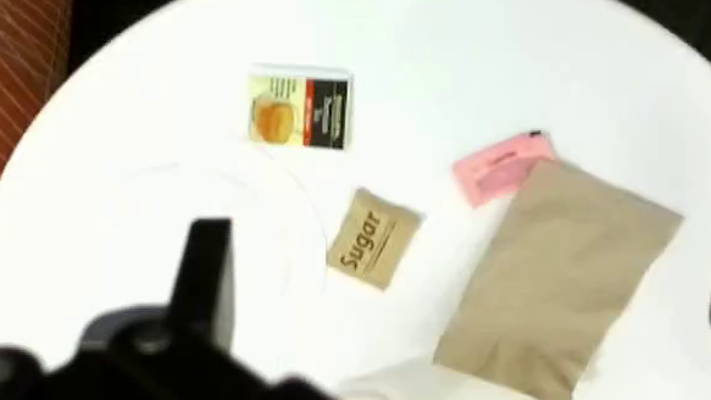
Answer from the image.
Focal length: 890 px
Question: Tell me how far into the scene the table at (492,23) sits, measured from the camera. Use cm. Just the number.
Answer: 54.5

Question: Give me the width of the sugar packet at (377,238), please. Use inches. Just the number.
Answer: 1.8

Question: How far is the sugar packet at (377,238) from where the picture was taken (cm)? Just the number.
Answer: 60.4

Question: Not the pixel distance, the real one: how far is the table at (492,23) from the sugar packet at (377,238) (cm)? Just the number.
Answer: 16.2

